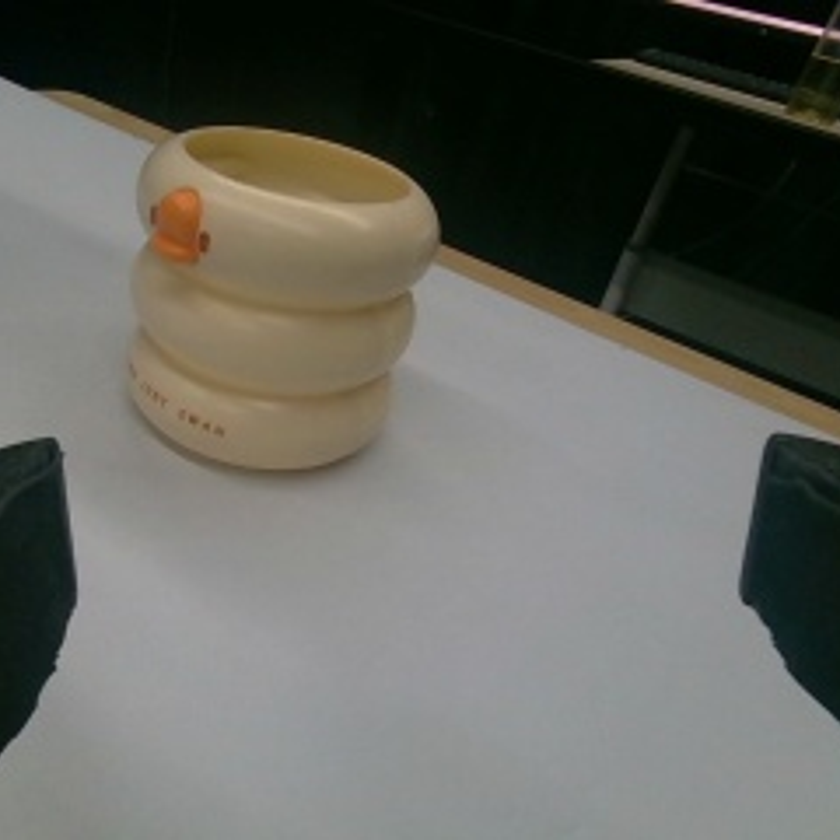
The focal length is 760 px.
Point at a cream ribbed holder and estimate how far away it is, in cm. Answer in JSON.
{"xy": [295, 232], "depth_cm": 22.2}
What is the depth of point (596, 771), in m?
0.200
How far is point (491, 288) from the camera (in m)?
0.533
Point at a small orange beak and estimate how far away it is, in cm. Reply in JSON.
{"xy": [180, 239], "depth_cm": 22.6}
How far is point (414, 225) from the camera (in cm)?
24.2
